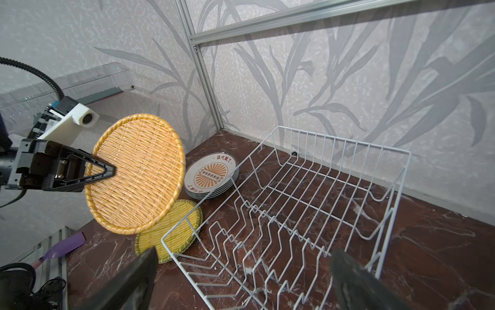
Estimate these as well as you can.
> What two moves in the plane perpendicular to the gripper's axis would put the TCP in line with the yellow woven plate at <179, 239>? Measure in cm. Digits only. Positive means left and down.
(16.4, 29.3)
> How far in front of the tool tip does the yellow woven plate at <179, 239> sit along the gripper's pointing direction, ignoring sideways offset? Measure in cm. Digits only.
25.0
